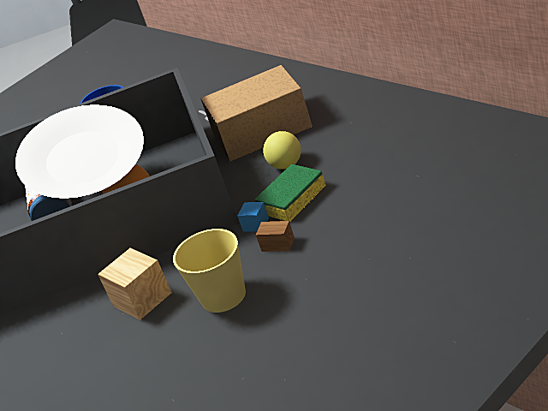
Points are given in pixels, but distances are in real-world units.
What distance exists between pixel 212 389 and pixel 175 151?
56.1 cm

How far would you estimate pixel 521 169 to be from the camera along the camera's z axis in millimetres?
1431

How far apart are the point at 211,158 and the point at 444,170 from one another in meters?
0.33

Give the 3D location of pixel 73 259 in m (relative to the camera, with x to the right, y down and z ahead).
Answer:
(-0.280, 0.075, 1.472)

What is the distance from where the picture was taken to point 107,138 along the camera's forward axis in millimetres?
1612

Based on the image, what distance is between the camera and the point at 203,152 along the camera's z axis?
1.69m

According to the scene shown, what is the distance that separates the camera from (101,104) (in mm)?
1680

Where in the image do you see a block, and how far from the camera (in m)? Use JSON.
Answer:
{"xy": [275, 236], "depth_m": 1.418}

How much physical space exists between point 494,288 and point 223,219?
0.42 metres

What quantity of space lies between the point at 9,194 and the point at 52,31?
2874mm

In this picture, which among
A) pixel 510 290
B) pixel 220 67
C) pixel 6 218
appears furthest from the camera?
pixel 220 67

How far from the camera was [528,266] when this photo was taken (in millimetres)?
1275

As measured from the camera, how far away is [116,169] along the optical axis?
155.7 cm

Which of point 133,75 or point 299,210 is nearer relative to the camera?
point 299,210

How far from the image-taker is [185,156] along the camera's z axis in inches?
66.70

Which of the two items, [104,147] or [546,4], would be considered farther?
[104,147]

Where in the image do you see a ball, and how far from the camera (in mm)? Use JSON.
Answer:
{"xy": [282, 150], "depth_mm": 1553}

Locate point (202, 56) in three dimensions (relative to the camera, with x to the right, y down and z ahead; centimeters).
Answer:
(-13.4, -28.0, 197.4)

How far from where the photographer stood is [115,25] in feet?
7.22
